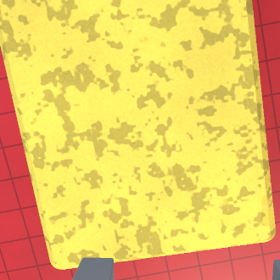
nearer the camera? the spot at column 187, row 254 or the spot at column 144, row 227 the spot at column 144, row 227
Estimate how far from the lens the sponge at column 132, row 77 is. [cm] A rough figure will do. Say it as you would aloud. fourteen centimetres
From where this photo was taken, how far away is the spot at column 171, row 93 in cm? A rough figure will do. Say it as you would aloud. fourteen centimetres
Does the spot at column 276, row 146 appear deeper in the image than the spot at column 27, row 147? yes
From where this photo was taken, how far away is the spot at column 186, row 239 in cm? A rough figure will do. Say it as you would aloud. sixteen centimetres
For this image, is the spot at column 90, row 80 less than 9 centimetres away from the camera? no
